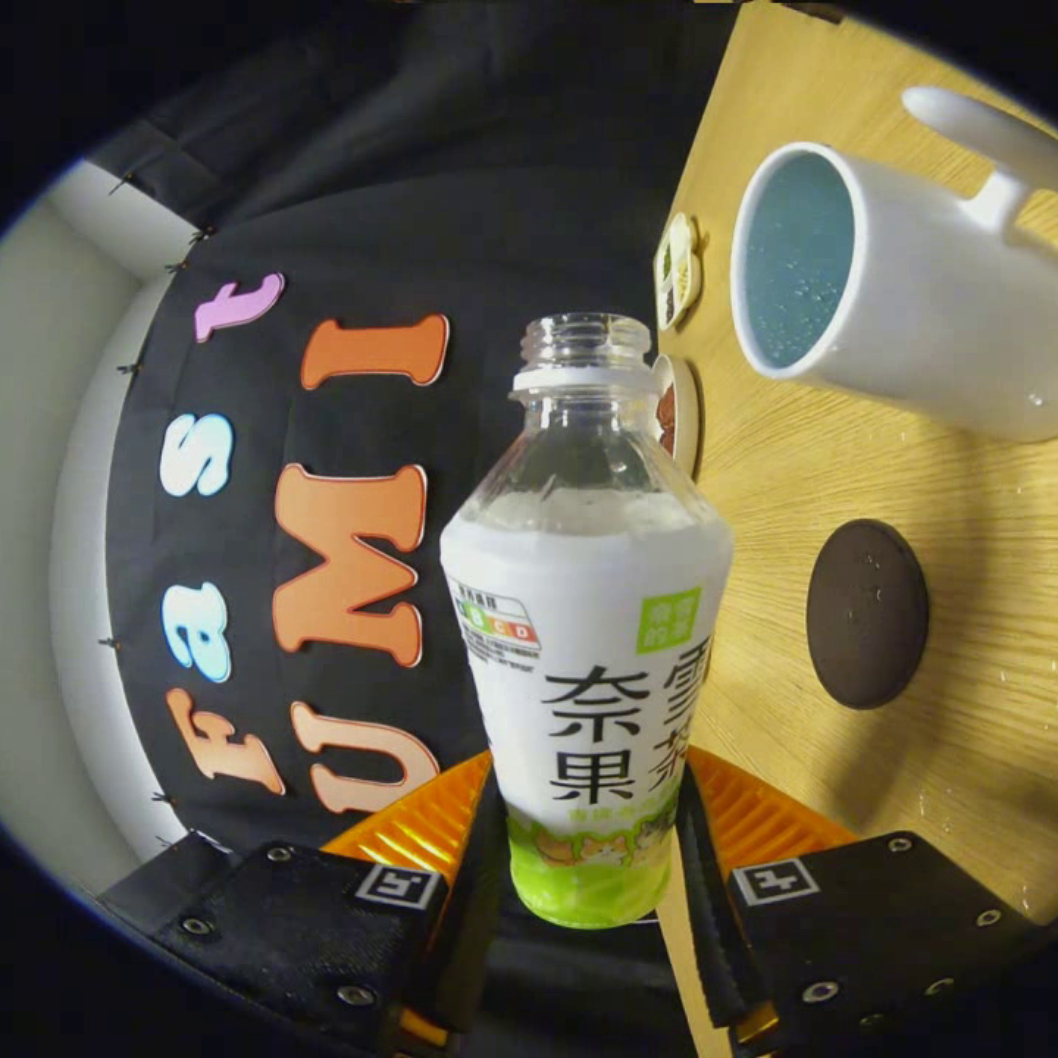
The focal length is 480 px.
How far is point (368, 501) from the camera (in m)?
0.733
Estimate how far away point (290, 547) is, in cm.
74.3
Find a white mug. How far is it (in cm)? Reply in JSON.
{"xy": [952, 299], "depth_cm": 6.2}
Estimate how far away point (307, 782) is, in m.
0.757
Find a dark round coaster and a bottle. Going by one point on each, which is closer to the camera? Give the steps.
Dark round coaster: at (867, 597), depth: about 20.9 cm
Bottle: at (587, 541), depth: about 7.7 cm
Comparison: 7.7 < 20.9
Closer: bottle
